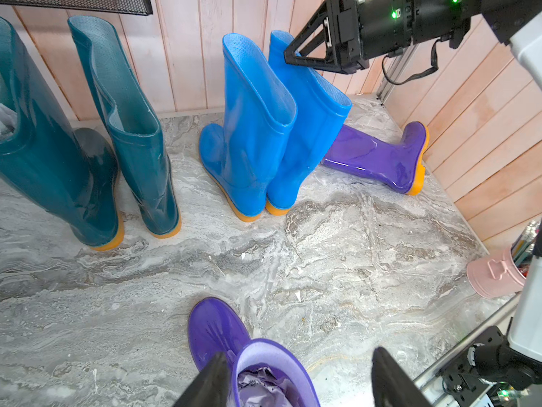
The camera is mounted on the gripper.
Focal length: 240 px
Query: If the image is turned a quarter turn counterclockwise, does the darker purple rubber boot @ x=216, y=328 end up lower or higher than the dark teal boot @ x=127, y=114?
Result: Higher.
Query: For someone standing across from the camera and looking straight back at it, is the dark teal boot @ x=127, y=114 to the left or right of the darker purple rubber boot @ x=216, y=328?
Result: Right.
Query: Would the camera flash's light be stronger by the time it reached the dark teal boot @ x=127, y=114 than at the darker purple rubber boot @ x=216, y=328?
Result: Yes.
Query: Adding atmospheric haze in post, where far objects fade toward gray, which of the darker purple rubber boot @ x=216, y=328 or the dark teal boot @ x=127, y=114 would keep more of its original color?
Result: The dark teal boot.
